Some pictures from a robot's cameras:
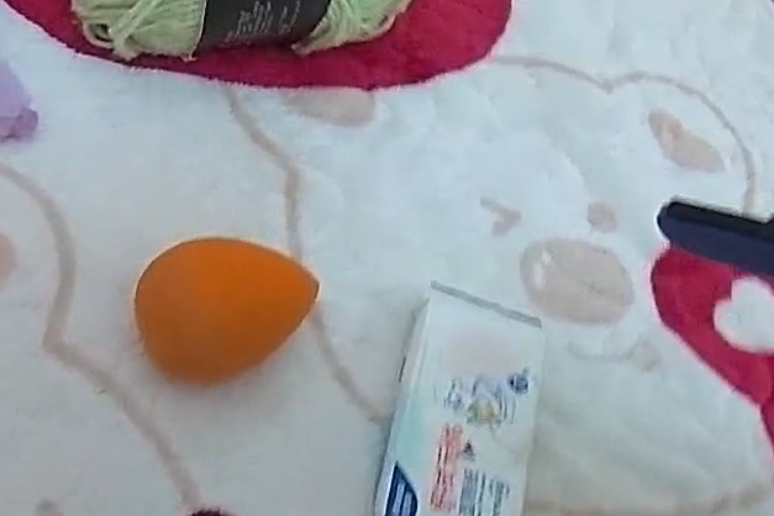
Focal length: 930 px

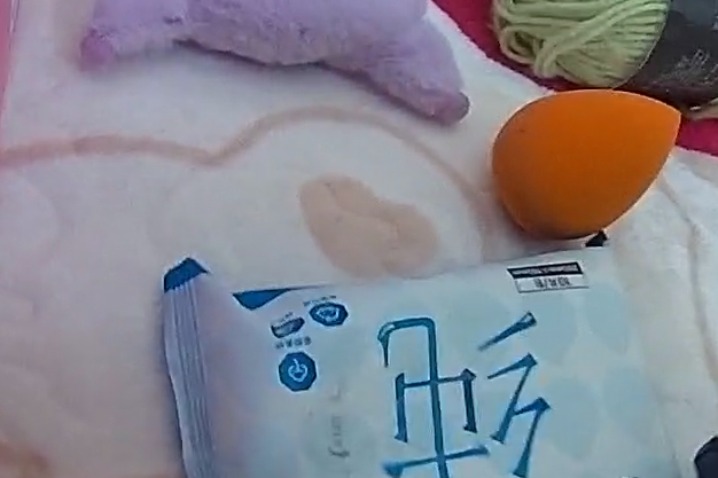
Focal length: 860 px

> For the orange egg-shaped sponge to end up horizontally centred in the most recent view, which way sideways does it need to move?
left
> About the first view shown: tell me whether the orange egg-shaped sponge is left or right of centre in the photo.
left
